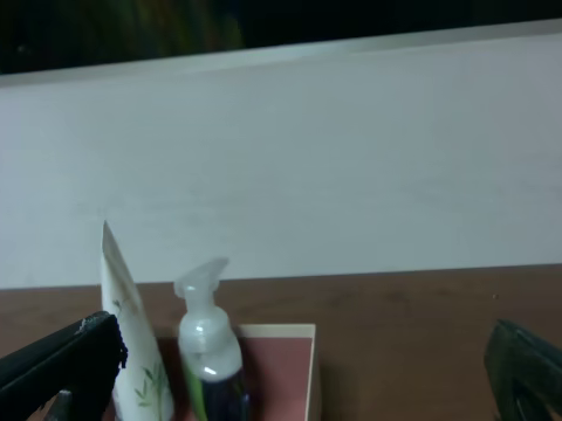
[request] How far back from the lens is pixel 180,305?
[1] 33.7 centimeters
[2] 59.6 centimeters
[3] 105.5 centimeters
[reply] 2
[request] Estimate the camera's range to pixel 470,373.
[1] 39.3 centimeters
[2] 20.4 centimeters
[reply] 1
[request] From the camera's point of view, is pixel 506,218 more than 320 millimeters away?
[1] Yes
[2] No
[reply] 1
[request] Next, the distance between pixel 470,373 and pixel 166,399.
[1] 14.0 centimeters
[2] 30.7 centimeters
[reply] 2
